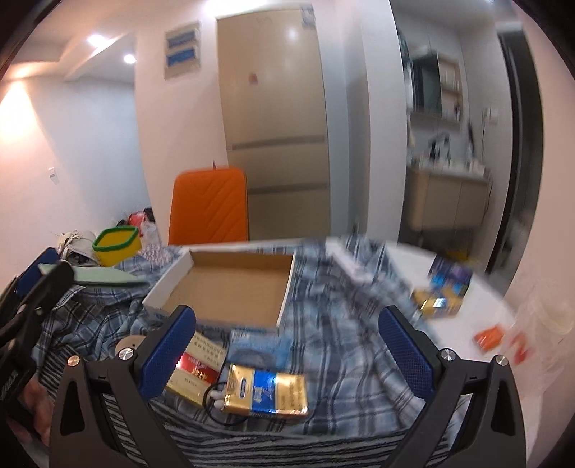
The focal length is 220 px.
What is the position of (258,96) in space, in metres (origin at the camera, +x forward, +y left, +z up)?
(0.908, 0.145, 0.720)

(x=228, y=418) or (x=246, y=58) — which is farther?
(x=246, y=58)

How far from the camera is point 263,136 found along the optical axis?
1.007 m

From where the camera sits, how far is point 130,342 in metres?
0.229

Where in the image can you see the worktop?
(478, 306)

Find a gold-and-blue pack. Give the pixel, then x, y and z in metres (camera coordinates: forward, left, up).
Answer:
(267,394), at (0.191, 0.021, -0.158)

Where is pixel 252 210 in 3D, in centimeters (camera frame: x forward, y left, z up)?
(118.6, 19.0, 17.7)

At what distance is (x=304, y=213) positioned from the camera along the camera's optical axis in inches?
46.94

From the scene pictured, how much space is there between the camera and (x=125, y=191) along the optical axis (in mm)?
2524

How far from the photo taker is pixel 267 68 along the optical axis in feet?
2.745

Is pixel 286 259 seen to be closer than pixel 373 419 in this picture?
No

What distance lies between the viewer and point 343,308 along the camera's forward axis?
1.101ft

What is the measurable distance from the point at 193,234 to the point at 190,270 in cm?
37.2

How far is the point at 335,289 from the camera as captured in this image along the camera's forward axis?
14.89 inches

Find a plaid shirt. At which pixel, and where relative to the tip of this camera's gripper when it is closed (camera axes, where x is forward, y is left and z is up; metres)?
(341, 324), offset (0.176, -0.079, -0.083)

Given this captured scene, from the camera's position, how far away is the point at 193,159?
1526mm

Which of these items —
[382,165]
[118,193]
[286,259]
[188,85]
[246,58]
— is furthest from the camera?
[118,193]

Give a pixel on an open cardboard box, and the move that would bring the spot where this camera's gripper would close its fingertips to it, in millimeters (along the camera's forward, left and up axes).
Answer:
(230, 288), offset (275, 110, -49)

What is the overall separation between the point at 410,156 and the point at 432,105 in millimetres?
627

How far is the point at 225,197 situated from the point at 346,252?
441 millimetres

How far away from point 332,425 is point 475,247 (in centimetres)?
207.3
